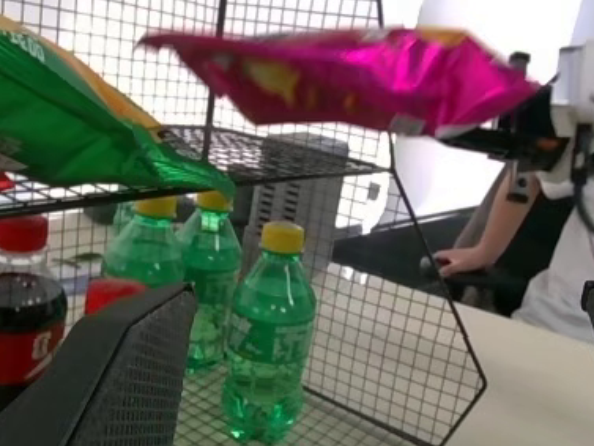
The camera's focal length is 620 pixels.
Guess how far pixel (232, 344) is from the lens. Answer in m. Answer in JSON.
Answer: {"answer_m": 0.428}
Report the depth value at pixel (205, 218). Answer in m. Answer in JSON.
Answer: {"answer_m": 0.476}
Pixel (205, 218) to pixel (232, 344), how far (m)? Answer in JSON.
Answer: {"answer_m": 0.102}
